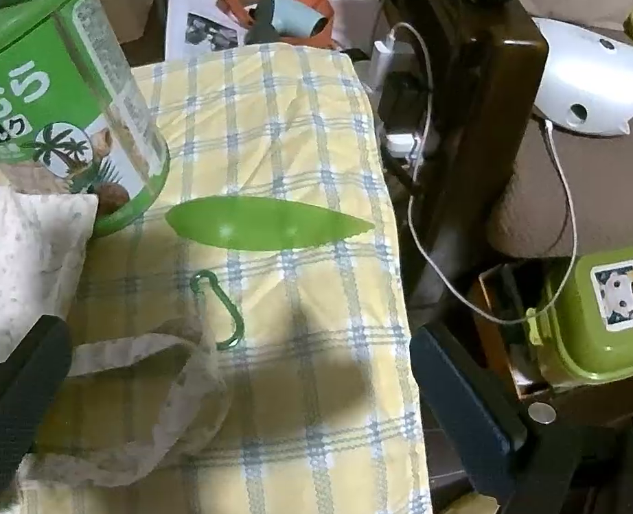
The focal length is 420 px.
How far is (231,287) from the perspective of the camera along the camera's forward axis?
0.213m

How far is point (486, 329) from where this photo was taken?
744 millimetres

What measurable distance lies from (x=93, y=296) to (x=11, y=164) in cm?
8.6

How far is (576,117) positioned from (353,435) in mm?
487

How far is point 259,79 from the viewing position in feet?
0.931

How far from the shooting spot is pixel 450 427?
0.298 feet

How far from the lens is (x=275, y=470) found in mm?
170

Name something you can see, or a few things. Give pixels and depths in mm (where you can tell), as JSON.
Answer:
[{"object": "tablecloth", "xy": [287, 431], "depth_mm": 178}, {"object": "green leaf-shaped dish", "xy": [266, 225], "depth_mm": 227}, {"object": "tall green snack canister", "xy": [40, 81], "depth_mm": 136}, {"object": "green lunch box", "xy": [610, 314]}, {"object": "green carabiner", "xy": [218, 307], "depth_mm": 208}, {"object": "brown sofa", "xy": [596, 19]}]

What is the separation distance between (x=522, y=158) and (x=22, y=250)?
51.1 cm

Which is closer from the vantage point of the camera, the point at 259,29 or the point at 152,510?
the point at 152,510

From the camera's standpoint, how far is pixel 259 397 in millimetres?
186

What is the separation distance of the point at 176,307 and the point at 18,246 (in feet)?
0.395

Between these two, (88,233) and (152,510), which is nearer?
(152,510)

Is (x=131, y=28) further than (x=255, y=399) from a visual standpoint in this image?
Yes

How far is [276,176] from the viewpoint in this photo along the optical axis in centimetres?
24.0

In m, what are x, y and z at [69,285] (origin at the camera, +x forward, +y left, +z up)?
(0.185, 0.122, -0.017)

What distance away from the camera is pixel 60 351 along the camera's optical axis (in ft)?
0.295

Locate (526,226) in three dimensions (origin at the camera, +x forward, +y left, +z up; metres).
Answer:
(0.472, -0.259, 0.028)
